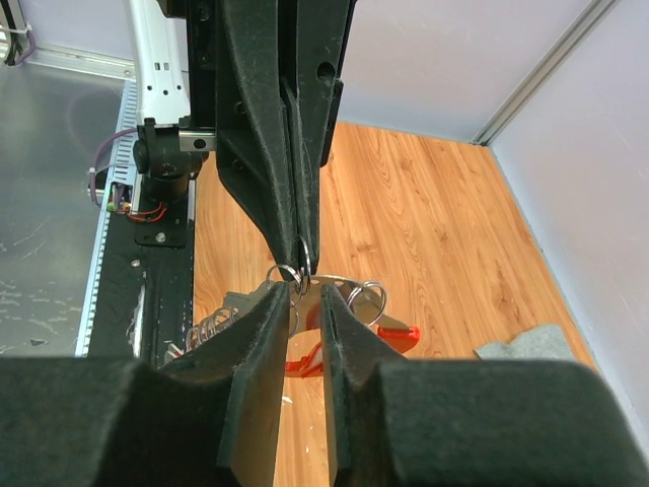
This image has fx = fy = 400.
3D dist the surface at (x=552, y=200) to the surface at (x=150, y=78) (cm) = 80.9
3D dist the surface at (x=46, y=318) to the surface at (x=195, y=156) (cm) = 26.3
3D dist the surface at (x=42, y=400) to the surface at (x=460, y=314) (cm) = 70.9
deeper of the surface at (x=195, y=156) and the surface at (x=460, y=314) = surface at (x=460, y=314)
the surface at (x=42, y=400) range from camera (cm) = 3.1
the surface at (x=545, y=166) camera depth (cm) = 87.1
